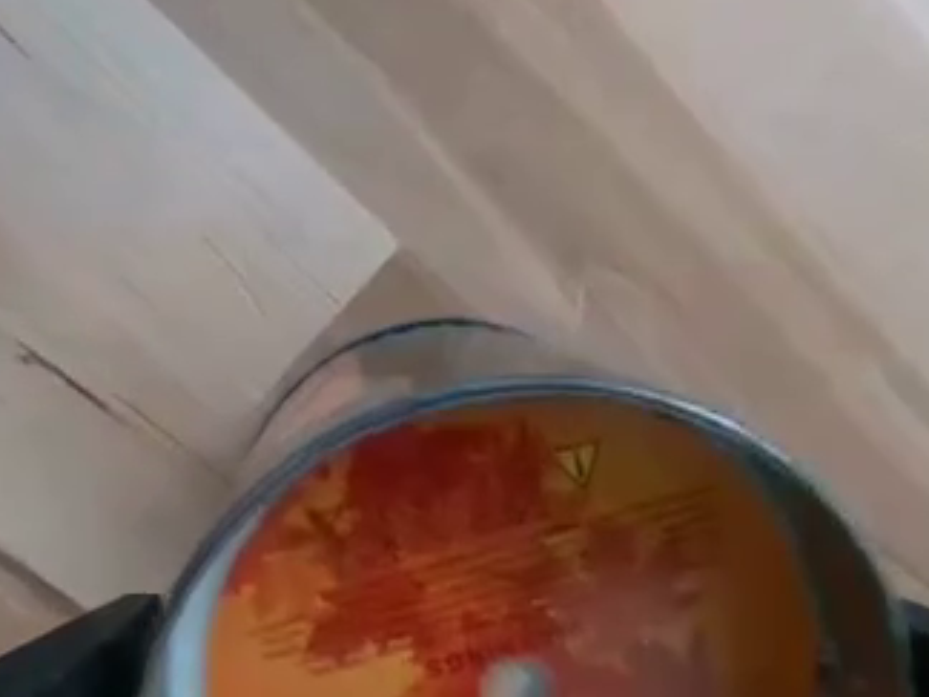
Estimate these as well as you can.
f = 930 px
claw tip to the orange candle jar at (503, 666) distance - 0.3 in
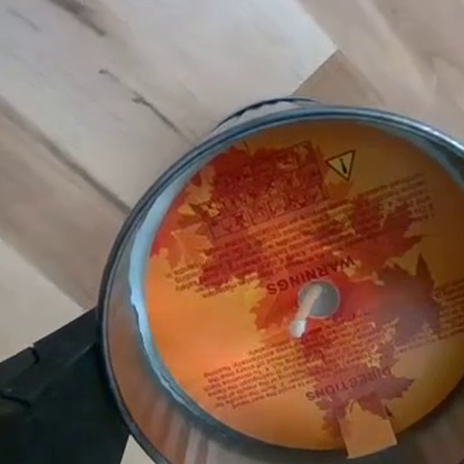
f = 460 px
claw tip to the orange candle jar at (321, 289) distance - 0.8 in
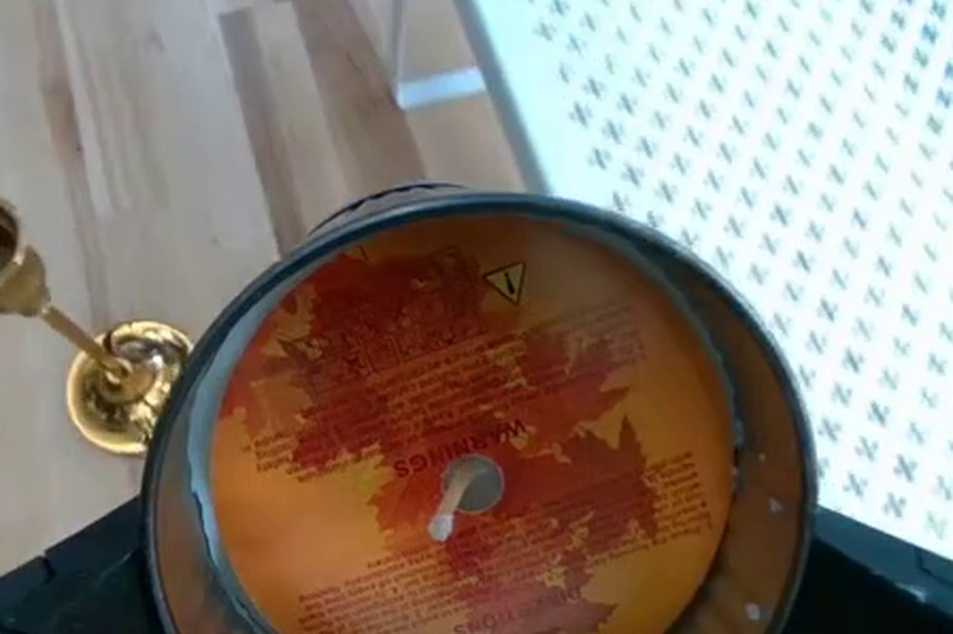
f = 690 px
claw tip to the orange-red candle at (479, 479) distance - 0.8 in
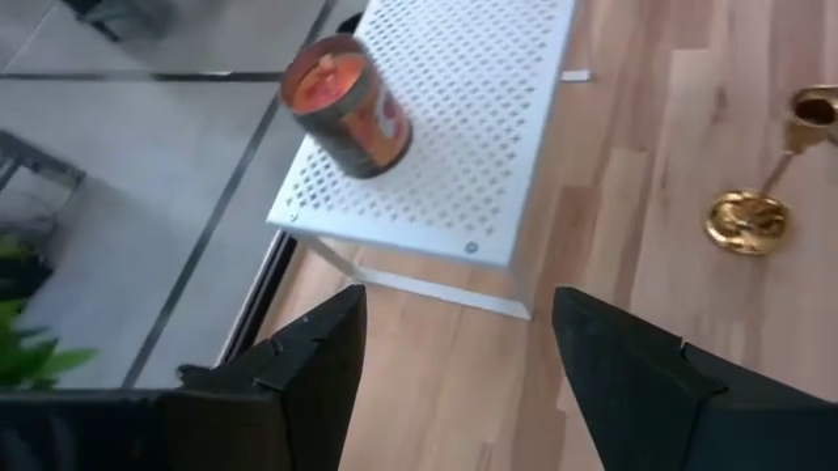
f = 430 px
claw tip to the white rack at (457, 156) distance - 9.8 in
